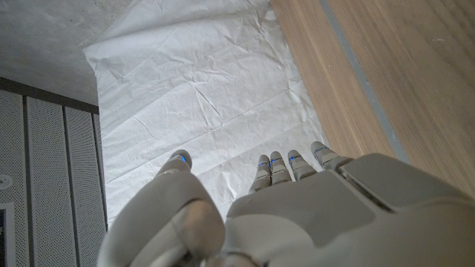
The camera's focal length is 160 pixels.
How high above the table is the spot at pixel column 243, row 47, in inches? Its height is 5.3 in.
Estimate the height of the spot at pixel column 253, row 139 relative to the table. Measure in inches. Its height is 7.9 in.
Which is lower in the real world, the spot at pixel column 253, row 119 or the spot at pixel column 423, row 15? The spot at pixel column 423, row 15 is lower.
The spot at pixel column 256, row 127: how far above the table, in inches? Its height is 7.0 in.
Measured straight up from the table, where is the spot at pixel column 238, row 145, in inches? It's 9.9 in up.
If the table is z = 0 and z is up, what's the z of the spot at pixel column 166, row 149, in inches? It's 20.2 in up.
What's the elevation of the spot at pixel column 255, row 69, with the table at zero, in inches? It's 4.9 in up.
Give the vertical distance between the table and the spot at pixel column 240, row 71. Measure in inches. Its height is 6.8 in.
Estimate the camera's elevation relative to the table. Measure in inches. It's 5.5 in up.
